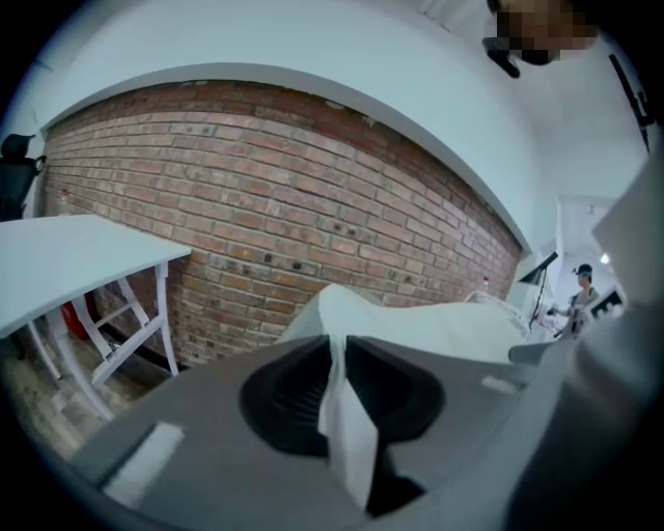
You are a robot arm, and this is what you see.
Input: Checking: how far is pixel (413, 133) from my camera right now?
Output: 46.9 cm, roughly.
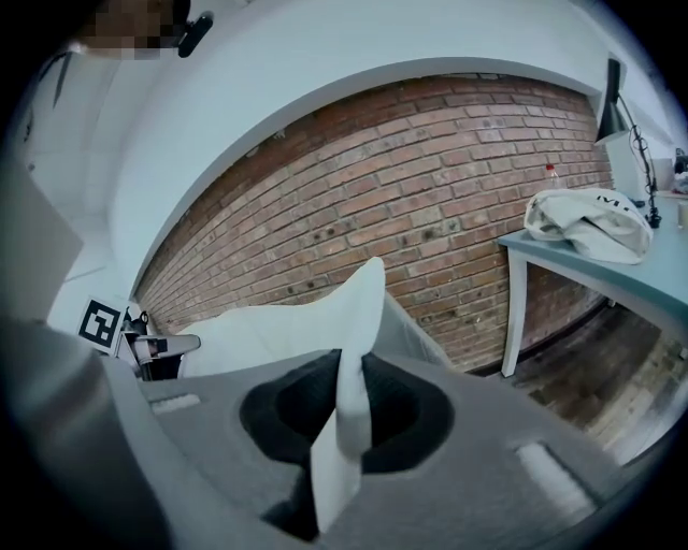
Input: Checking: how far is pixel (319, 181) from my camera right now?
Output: 56.4 cm, roughly.
